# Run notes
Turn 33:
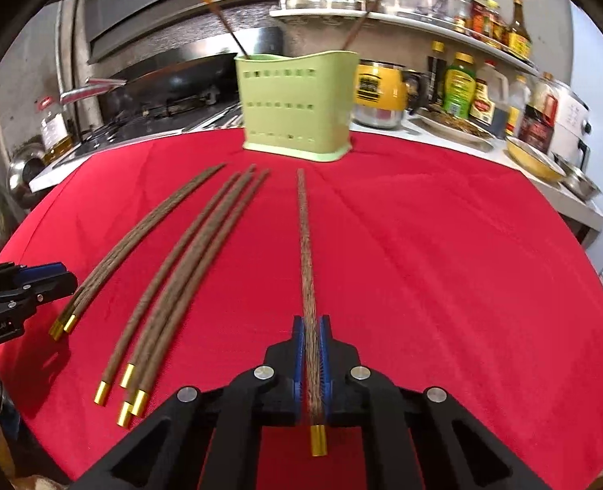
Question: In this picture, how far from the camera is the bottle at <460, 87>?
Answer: about 51.8 cm

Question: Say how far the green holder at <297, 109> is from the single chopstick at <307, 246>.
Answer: about 17.4 cm

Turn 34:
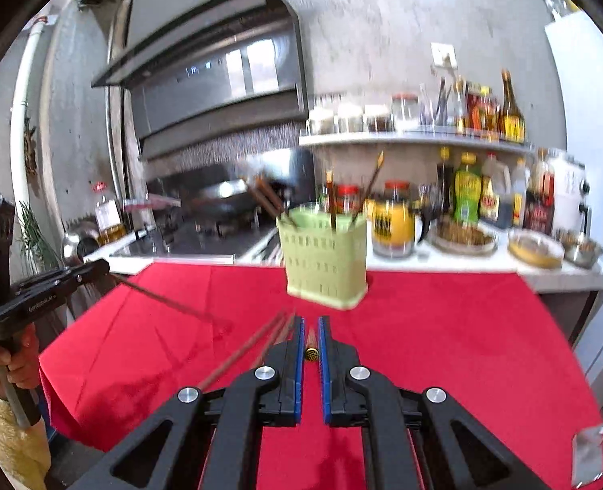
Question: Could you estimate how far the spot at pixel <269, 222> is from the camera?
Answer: about 87.9 cm

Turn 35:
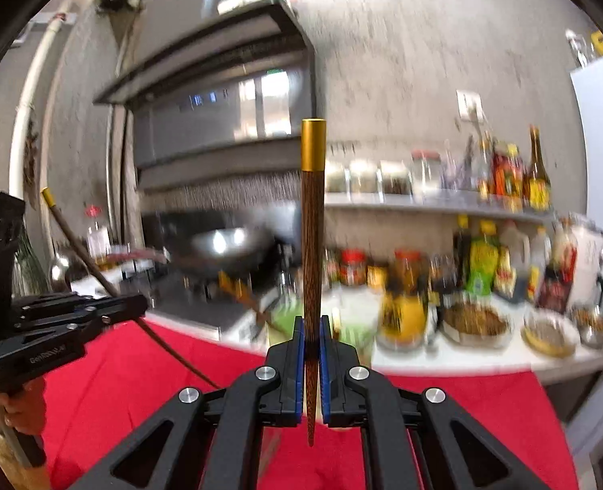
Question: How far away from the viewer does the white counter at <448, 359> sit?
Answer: about 38.8 cm

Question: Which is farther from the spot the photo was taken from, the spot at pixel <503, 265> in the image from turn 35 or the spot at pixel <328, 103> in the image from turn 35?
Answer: the spot at pixel <328, 103> in the image from turn 35

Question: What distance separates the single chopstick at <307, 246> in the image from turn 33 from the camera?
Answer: about 17.5 cm

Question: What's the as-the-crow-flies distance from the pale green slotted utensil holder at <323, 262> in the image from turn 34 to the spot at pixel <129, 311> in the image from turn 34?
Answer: about 42.7 cm

